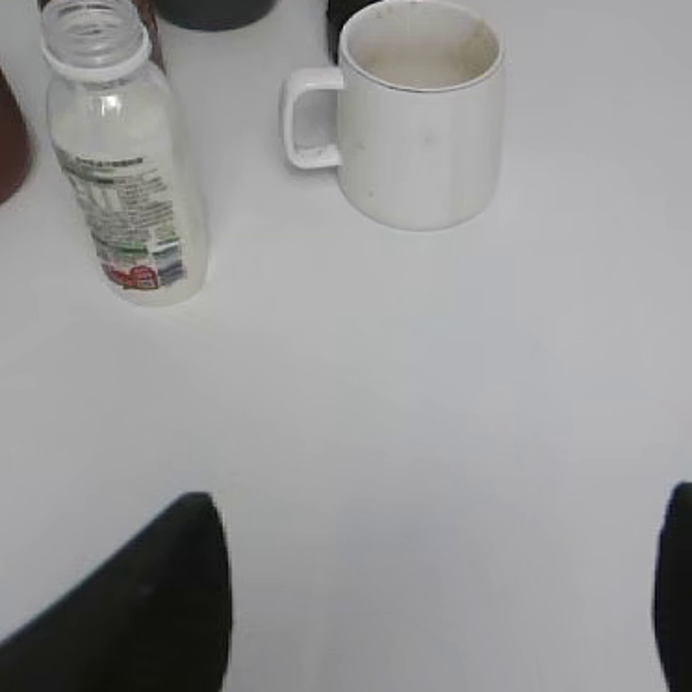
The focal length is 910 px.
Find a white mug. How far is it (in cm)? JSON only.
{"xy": [420, 164], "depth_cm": 44.9}
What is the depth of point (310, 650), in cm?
34.6
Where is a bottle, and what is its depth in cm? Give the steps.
Pixel: (114, 121)
Endpoints: (62, 167), (180, 128)
Size in the image = sqrt((180 - 62)^2 + (167 - 128)^2) = 124 px
Actual size ≈ 5.0 cm
Depth = focal length * actual size / size in the image = 910 * 5.0 / 124 = 36.7 cm
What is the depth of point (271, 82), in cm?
55.3
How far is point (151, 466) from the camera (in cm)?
38.8
